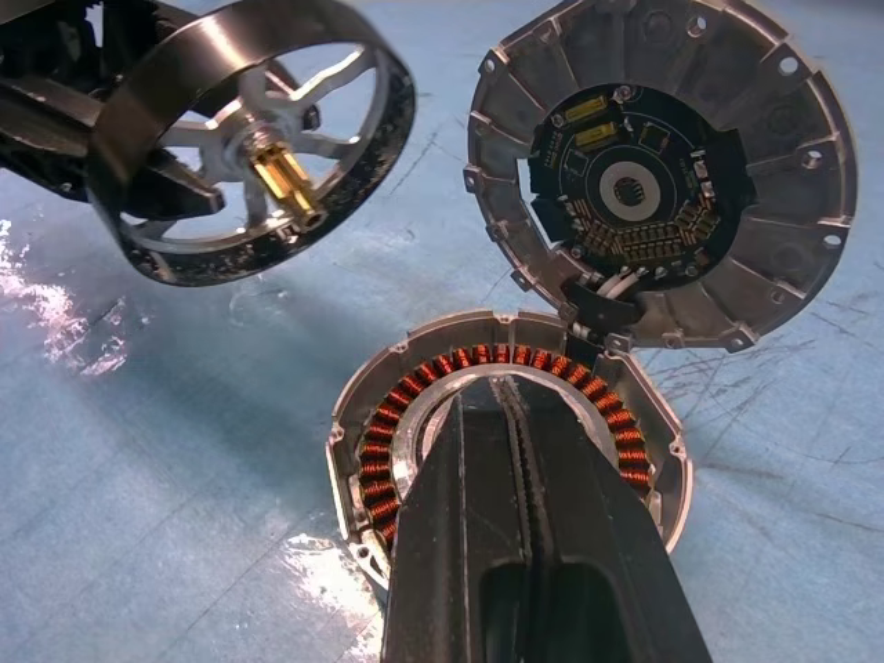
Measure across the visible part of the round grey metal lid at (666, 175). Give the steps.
Real span ≈ 8.9 cm
Edges: (464, 175), (857, 175)
Span in pixels = 857 − 464 = 393 px
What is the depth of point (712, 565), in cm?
15.4
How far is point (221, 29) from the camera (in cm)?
10.8
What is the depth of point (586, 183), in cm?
13.7
